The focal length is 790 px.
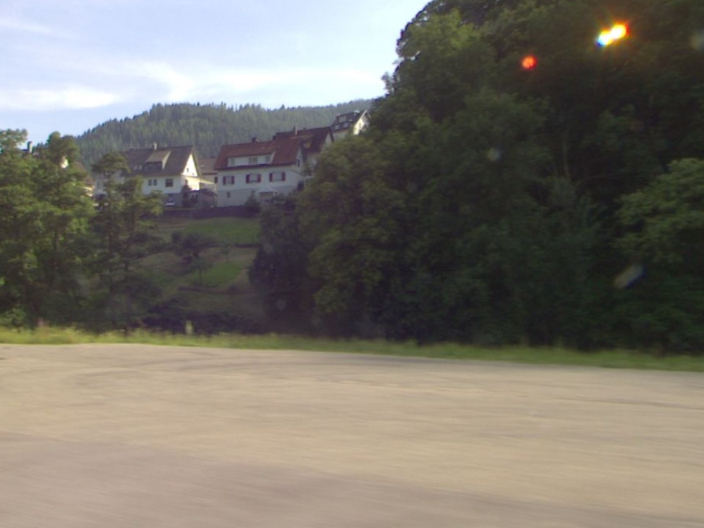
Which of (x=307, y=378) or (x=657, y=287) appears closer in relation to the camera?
(x=307, y=378)

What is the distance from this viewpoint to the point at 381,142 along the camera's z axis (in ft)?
265

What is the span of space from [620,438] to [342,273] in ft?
198

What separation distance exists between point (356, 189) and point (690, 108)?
27794mm

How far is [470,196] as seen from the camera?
6889 cm

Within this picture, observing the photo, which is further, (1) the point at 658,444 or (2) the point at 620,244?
(2) the point at 620,244

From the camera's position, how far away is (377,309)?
2772 inches

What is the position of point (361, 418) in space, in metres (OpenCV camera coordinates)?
(0.11, 2.36, 12.73)

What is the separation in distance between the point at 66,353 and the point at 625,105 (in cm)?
6210

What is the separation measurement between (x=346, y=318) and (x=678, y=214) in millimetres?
26676

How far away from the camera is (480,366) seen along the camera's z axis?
78.7 feet

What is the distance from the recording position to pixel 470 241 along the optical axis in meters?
65.4

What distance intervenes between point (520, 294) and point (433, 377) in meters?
44.4

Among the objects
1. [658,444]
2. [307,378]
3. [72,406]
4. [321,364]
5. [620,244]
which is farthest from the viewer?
[620,244]

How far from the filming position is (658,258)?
2407 inches

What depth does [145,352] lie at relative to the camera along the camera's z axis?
1056 inches

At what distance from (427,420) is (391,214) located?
62476 mm

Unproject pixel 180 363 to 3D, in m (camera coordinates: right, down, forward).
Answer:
(-5.29, 2.97, 23.71)

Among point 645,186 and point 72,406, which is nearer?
point 72,406

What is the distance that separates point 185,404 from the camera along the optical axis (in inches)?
524

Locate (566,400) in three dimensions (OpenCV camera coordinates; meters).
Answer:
(4.41, 2.78, 17.77)

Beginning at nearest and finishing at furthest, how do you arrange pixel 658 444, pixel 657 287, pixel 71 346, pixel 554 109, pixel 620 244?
pixel 658 444, pixel 71 346, pixel 620 244, pixel 657 287, pixel 554 109

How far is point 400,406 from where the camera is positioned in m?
14.9
